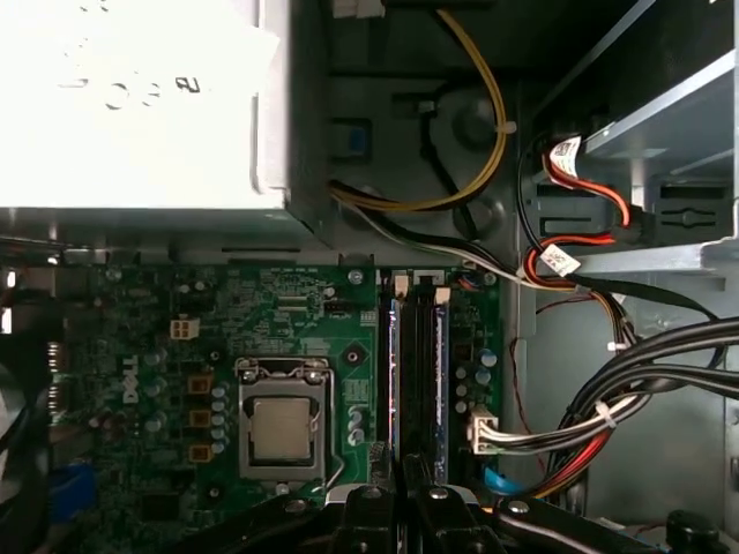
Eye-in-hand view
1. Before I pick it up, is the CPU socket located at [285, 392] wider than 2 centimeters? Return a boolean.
true
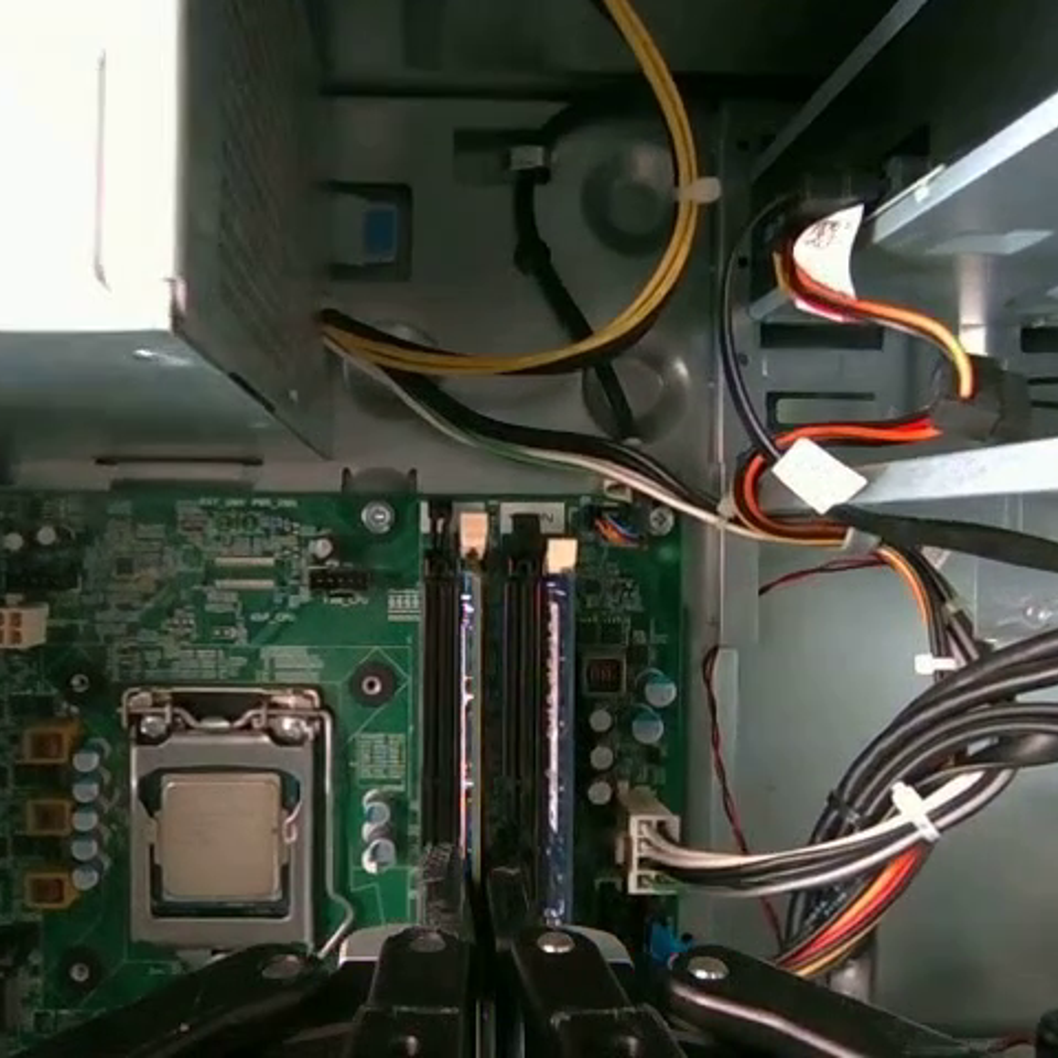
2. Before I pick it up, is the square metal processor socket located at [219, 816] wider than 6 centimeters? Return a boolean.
false
